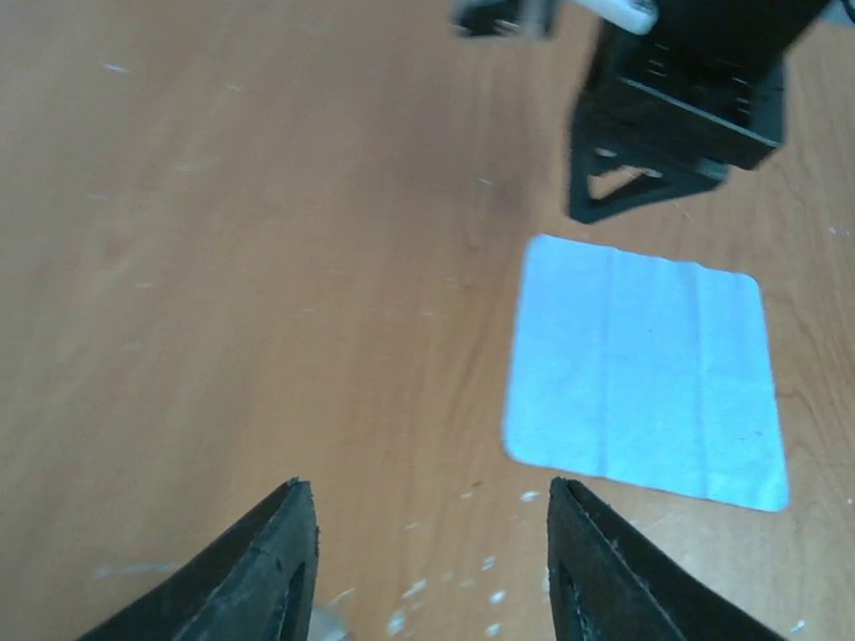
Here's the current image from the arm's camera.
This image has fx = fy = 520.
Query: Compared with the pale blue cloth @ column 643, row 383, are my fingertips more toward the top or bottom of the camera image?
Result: bottom
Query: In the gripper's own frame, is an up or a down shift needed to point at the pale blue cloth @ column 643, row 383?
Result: down
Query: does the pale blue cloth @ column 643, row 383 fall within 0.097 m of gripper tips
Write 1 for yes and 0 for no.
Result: 0
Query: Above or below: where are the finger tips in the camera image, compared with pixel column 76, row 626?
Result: above
